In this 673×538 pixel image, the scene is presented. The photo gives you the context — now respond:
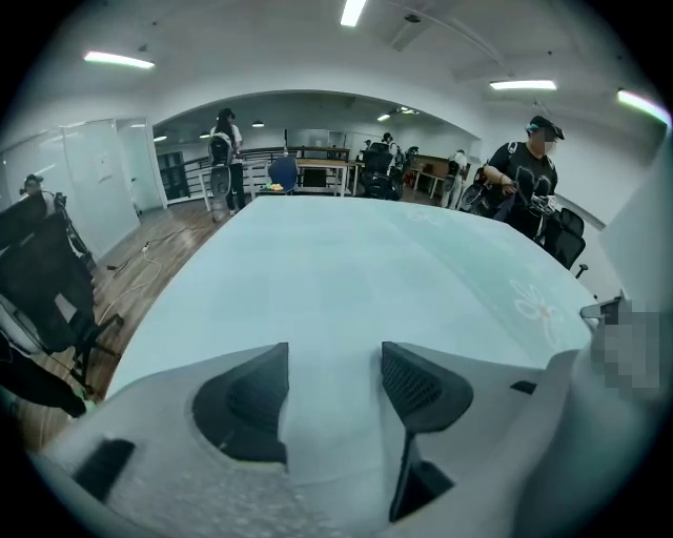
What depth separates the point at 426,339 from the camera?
121mm

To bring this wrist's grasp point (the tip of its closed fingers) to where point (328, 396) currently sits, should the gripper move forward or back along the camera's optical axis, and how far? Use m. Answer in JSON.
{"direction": "back", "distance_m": 0.024}

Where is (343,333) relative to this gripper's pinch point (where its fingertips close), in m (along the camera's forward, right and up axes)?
(0.015, -0.002, -0.001)

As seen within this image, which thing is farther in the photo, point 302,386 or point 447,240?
point 447,240

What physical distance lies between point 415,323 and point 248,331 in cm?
14.8

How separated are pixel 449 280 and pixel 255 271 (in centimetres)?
24.9

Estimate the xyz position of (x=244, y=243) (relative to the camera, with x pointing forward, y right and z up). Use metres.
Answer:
(0.226, -0.142, 0.037)

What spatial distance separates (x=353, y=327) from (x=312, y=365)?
4.6 centimetres

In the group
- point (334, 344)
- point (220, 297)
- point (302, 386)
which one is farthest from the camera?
point (220, 297)

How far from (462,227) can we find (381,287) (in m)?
0.39

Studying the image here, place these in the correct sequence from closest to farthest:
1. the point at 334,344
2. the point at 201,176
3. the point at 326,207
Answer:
the point at 334,344, the point at 326,207, the point at 201,176

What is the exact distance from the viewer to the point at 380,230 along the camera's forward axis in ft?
0.95

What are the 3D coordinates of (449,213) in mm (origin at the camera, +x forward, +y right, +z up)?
(469, 391, 185)

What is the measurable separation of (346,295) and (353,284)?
0.75 inches

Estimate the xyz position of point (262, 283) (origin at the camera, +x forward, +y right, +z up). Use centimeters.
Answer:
(16.4, -8.0, -1.7)

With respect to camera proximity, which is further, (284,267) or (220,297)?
(284,267)

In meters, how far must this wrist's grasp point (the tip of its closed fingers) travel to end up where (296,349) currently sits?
0.04

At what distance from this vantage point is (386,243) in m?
0.25

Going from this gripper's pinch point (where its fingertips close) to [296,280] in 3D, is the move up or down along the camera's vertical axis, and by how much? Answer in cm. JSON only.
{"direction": "up", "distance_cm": 3.9}

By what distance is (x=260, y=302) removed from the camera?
0.470 ft

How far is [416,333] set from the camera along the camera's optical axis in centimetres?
12.6

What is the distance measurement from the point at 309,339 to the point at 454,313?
0.15 m

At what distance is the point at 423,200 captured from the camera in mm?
3891

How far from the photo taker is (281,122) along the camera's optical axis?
493.4 centimetres

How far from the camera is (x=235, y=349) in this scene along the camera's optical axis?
104mm

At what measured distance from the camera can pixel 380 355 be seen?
0.362ft

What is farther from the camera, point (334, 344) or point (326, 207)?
point (326, 207)
